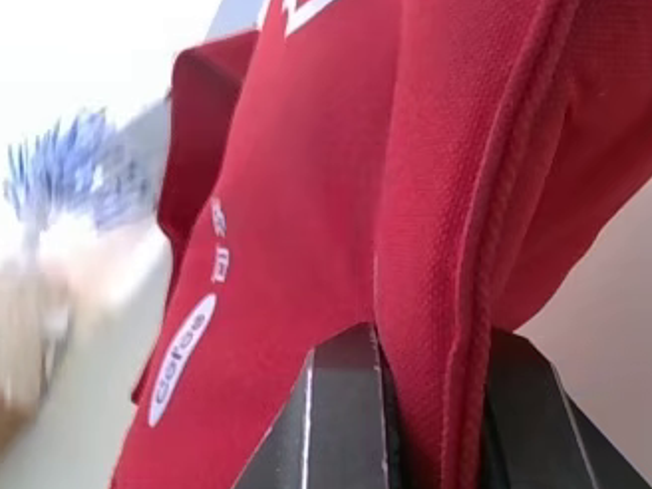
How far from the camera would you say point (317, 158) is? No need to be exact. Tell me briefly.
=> The depth of point (317, 158) is 130 millimetres.
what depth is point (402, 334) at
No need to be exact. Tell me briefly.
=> Looking through the camera, point (402, 334) is about 72 millimetres away.
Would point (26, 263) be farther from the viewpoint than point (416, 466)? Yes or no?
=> Yes
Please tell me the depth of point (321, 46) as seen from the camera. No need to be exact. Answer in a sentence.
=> Seen from the camera, point (321, 46) lies at a depth of 141 millimetres.
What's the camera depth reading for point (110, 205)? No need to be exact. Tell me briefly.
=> The scene depth at point (110, 205) is 451 millimetres.
